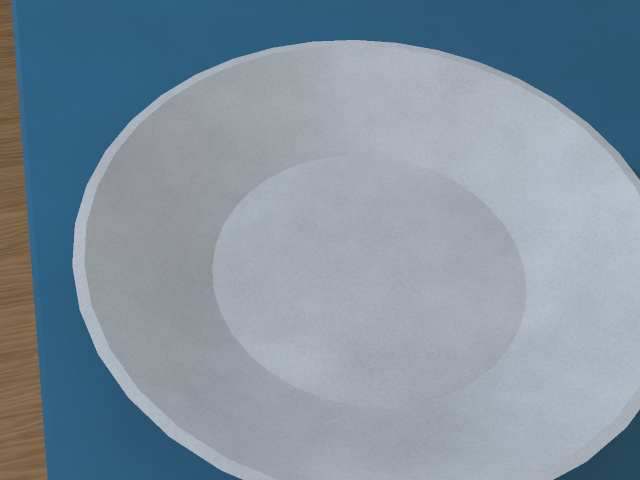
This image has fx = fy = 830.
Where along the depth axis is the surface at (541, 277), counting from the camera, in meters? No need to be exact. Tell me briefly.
Looks like 0.24 meters.
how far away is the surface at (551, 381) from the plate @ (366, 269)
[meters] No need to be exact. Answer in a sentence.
I'd say 0.06 meters.
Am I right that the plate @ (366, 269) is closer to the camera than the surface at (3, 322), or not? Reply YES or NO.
YES
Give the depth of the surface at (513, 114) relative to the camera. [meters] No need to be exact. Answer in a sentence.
The surface at (513, 114) sits about 0.27 meters away.
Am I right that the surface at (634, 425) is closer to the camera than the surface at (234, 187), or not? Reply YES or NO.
YES
